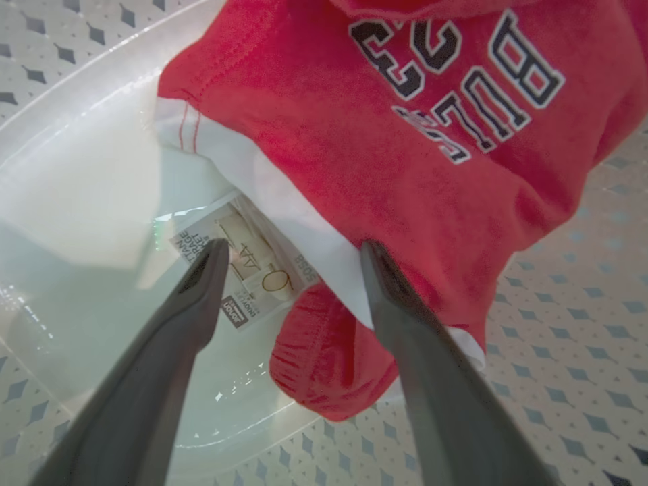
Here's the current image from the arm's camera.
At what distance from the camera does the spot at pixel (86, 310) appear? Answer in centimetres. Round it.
Depth: 15 cm.
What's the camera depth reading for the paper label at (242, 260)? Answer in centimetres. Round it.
It's 17 cm away.
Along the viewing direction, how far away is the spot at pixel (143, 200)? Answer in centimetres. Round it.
15 cm, roughly.
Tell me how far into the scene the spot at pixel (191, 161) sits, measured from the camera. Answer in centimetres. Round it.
15 cm.
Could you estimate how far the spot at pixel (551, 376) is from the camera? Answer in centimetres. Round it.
The depth is 16 cm.
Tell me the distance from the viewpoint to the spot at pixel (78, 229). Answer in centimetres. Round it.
Approximately 14 cm.
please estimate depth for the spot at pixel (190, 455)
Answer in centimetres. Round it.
It's 17 cm away.
